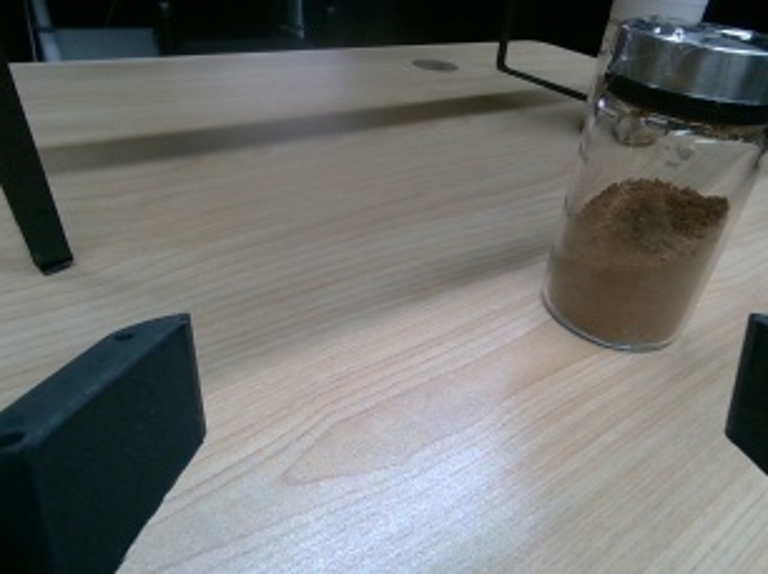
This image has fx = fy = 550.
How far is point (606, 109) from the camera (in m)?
0.220
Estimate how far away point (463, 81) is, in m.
0.685
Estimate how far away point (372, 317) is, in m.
0.254
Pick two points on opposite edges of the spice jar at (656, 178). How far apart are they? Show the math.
True size: about 6.9 cm
Endpoints: (581, 150), (741, 210)
Size in pixels = sqrt((741 - 581)^2 + (210 - 150)^2) = 171 px
